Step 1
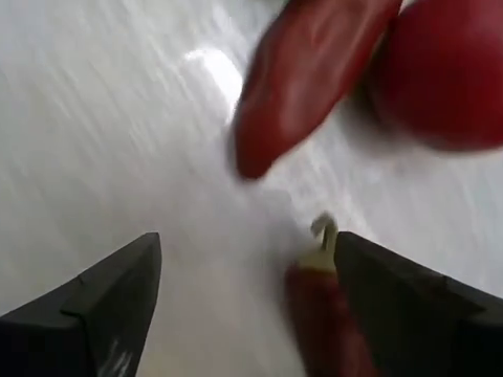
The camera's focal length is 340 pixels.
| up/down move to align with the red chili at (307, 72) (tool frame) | up 0.053 metres |
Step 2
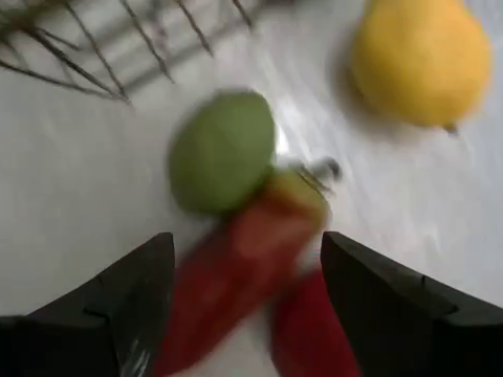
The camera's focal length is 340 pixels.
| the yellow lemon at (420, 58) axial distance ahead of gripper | 0.054 metres |
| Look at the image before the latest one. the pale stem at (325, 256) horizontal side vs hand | right |
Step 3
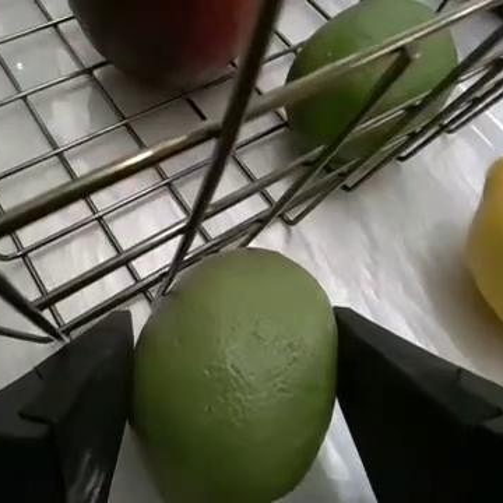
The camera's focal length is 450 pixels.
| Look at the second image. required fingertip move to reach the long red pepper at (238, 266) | left 0.002 metres / down 0.026 metres / forward 0.030 metres |
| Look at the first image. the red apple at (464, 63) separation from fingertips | 0.099 metres |
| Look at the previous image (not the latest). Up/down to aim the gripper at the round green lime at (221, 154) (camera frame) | up |
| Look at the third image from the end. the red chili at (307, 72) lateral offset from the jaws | right 0.023 metres |
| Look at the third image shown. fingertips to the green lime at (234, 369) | 0.025 metres |
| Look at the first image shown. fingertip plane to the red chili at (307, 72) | 0.039 metres |
